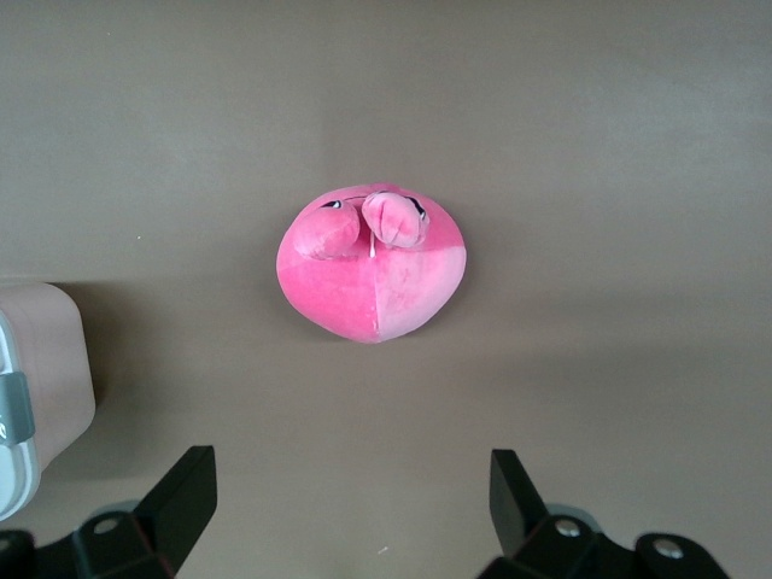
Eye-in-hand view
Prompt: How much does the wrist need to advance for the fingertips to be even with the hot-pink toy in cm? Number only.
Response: 23.7

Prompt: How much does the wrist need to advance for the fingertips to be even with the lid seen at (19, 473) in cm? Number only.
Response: 25.4

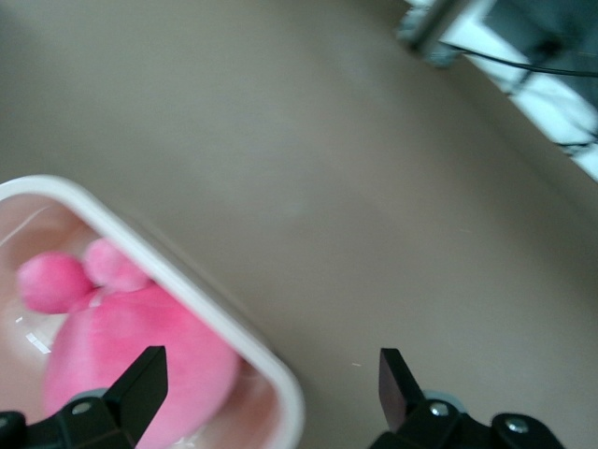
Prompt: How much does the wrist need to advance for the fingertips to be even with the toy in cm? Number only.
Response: 15.6

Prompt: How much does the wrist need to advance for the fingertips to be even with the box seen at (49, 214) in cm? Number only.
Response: 22.6

